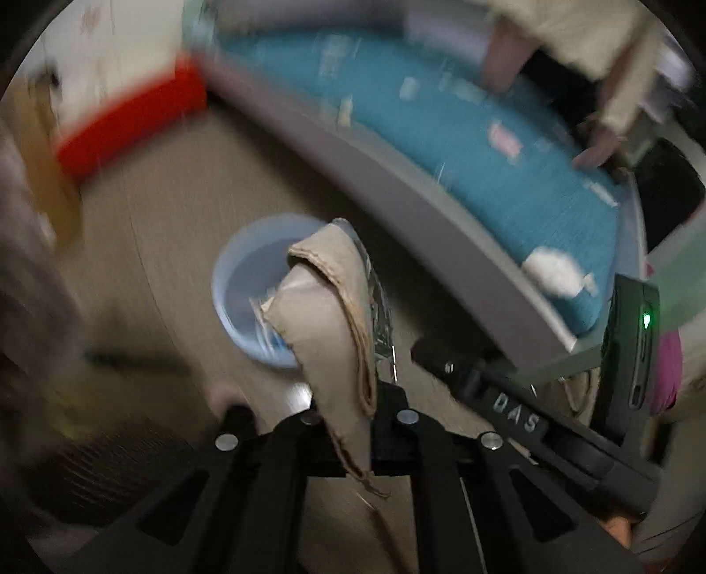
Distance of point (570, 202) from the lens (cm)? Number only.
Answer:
40.3
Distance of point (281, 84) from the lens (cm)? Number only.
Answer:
48.7
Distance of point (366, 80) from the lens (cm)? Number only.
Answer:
51.0
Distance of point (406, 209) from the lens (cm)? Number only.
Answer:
44.3
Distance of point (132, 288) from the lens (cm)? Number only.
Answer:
62.8
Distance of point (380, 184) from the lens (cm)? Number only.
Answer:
45.4
